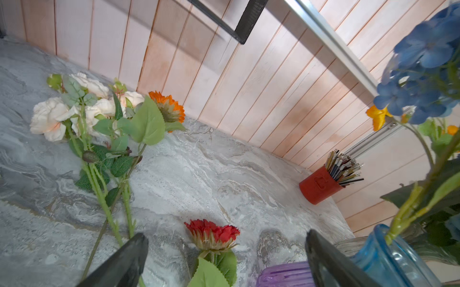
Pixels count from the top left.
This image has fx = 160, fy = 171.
Q: Splitting the image down the middle and listing items per half, on which half's list, left or right, does the broad leaf seen at (147,133) appear?
A: left
Q: With +z pointing forward from the camera, does the red flower seen at (213,237) have the greater z coordinate compared with the red-orange sunflower seen at (171,110)?
A: no
